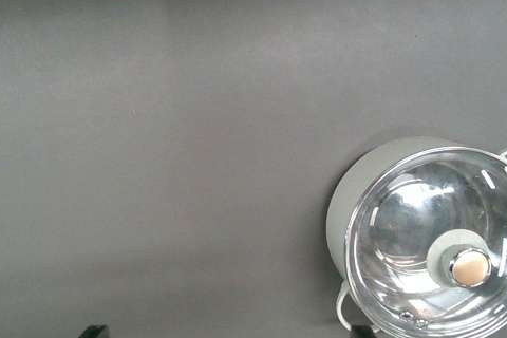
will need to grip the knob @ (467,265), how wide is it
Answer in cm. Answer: Just about 3.8 centimeters.
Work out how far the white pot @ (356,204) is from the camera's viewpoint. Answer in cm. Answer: Its depth is about 47.4 centimeters.
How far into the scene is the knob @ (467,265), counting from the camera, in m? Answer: 0.423 meters, roughly.
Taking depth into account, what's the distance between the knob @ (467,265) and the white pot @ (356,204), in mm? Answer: Approximately 131 millimeters.
